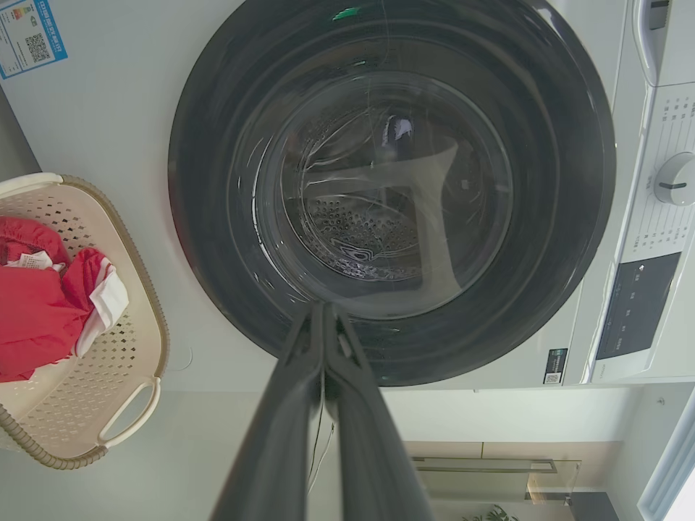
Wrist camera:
Estimate, in the real 3D scene, the distance from the surface at column 87, row 282 to the surface at column 84, row 252. Report lengths in centimetres. Tell me briefly.
About 3.1 centimeters apart.
For this image, is the surface at column 117, row 259 less than 19 centimeters away from the camera?
No
What's the z-distance of the surface at column 94, row 256 from the camera? Report lengths in centimetres. Tell me briefly.
It's about 34.9 centimeters away.
Camera distance of the surface at column 84, row 252? Report lengths in centimetres. Tell me briefly.
34.7 centimeters from the camera.
Estimate depth: the surface at column 138, row 277. Report lengths in centimetres. Tell me briefly.
Estimated at 38.0 centimeters.
how far away is the surface at column 87, row 282 from the camera in this shot
Report lengths in centimetres. Tell me briefly.
Somewhere near 34.8 centimeters.
